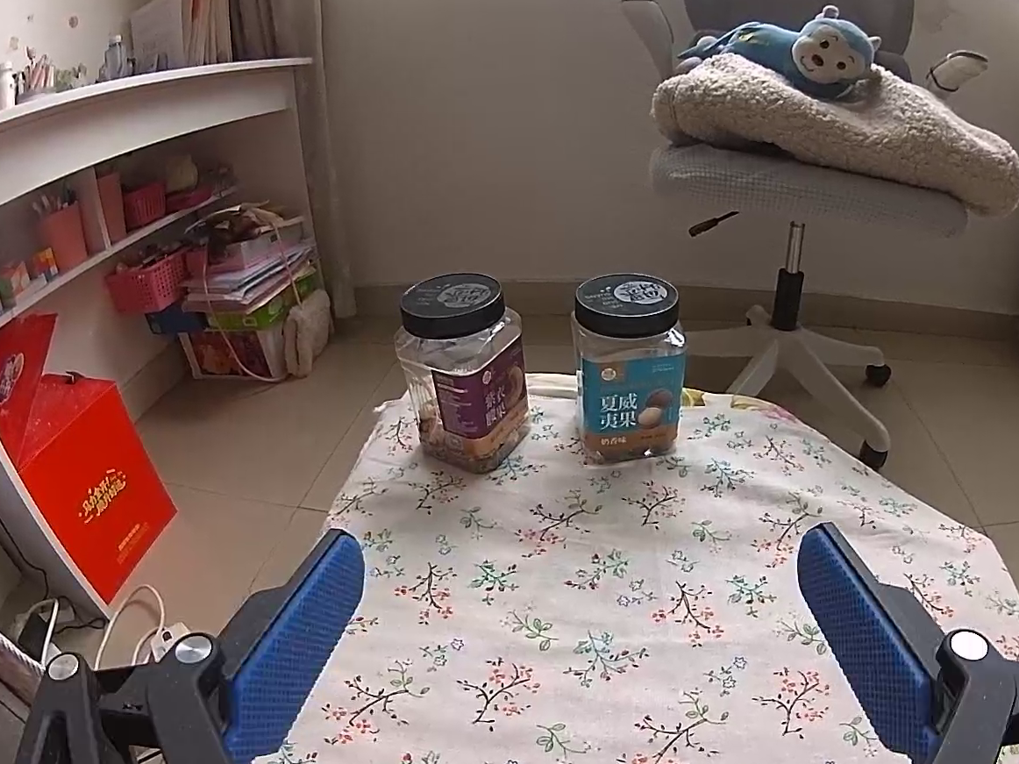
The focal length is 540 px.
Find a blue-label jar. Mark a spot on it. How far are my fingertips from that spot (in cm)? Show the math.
Where the fingertips would meet: pixel (580, 525), depth ≈ 13.1 cm
Blue-label jar: pixel (628, 336), depth ≈ 44.9 cm
Ahead = object depth - fingertip depth = 44.9 - 13.1 = 31.8 cm
Right of the fingertips ≈ 3.9 cm
Down from the fingertips ≈ -7.5 cm
Straight-line distance = sqrt(ahead^2 + right^2 + down^2) = sqrt(31.8^2 + 3.9^2 + (-7.5)^2) = 32.9 cm
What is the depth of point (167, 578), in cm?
65.3
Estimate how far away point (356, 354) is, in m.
1.274
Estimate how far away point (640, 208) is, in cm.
127.9
